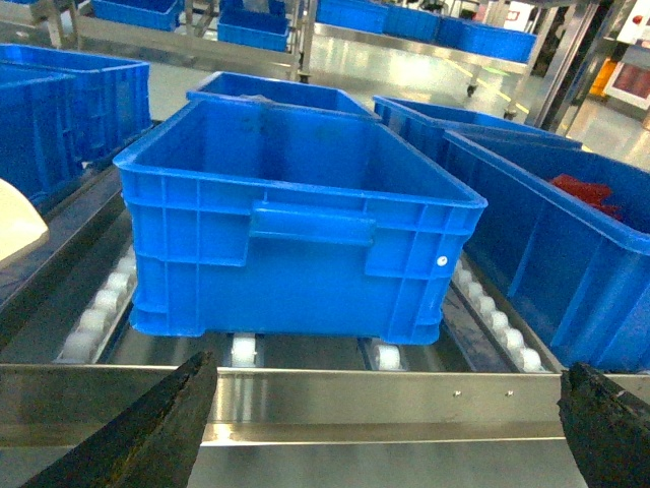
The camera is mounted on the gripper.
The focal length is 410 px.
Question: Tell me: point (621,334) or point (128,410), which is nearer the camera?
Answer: point (128,410)

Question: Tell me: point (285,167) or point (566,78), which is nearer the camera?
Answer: point (285,167)

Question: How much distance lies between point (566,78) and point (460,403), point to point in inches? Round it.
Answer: 40 inches

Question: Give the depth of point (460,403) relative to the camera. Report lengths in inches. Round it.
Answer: 16 inches

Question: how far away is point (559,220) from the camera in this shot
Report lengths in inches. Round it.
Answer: 19 inches

